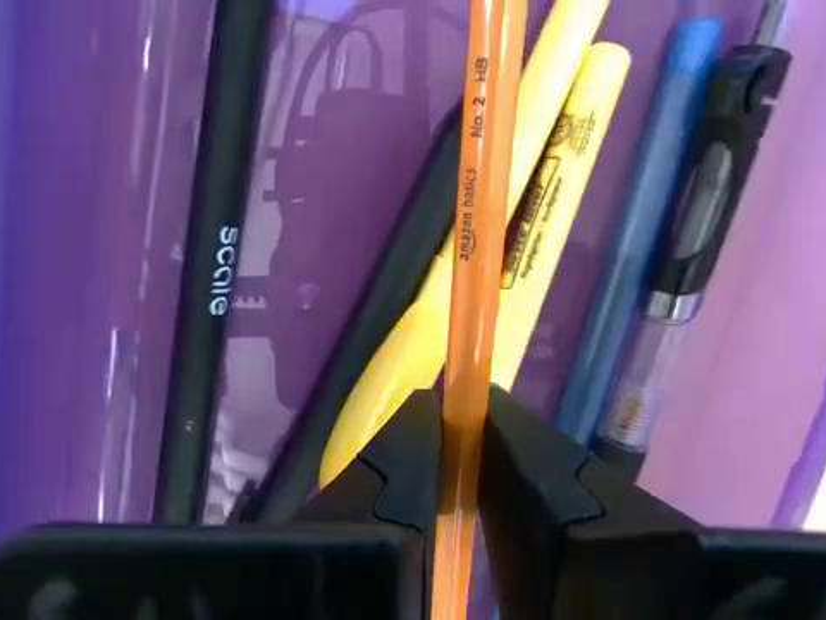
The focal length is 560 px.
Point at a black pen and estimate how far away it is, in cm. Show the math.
Location: (193, 372)
Endpoints: (184, 258), (236, 264)
Span in pixels = √((236 - 184)² + (264 - 258)²) = 52 px
Real span ≈ 1.1 cm
Distance from the camera = focal length × real span / span in pixels = 560 × 1.1 / 52 = 11.8 cm
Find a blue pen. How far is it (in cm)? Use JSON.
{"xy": [694, 42], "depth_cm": 10.7}
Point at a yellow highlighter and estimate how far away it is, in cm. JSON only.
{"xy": [406, 362], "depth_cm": 11.7}
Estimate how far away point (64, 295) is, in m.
0.12
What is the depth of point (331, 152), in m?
0.12
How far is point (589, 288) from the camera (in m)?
0.13
